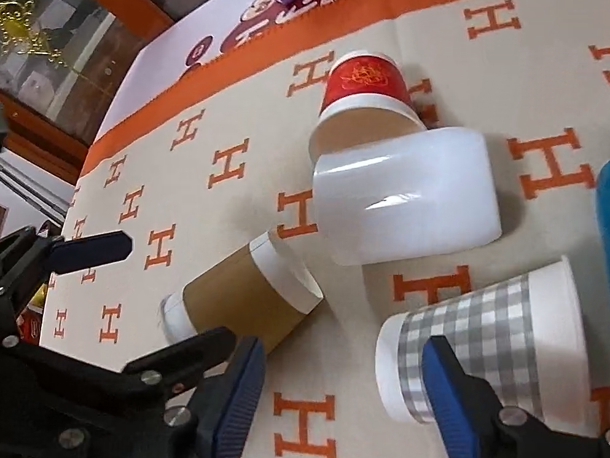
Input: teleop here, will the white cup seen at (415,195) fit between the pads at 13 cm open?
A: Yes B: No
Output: A: Yes
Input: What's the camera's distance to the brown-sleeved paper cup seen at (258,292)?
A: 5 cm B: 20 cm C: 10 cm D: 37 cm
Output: B: 20 cm
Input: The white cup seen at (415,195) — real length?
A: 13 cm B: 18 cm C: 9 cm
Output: C: 9 cm
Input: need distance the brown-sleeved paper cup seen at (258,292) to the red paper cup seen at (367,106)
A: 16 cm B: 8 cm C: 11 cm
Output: C: 11 cm
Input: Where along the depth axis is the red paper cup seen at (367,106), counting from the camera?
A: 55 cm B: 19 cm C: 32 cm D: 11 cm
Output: B: 19 cm
